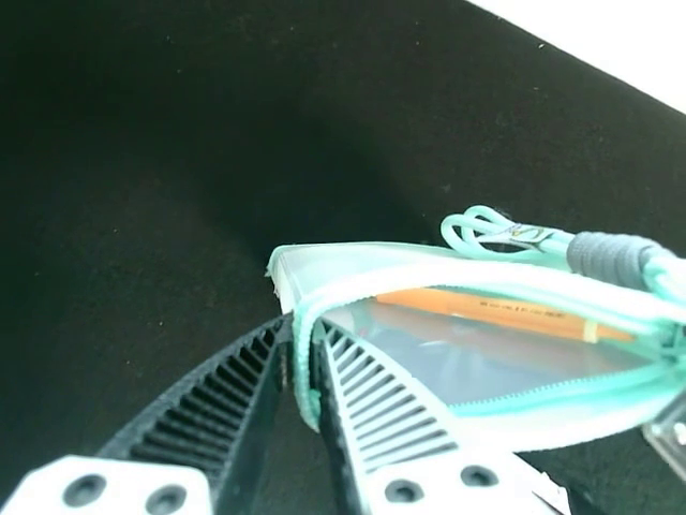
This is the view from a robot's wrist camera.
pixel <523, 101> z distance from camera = 27.7 cm
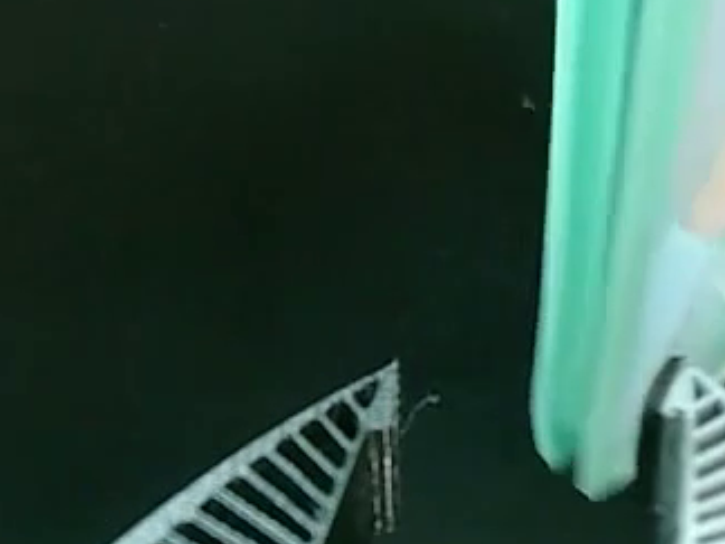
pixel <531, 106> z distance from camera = 38.8 cm
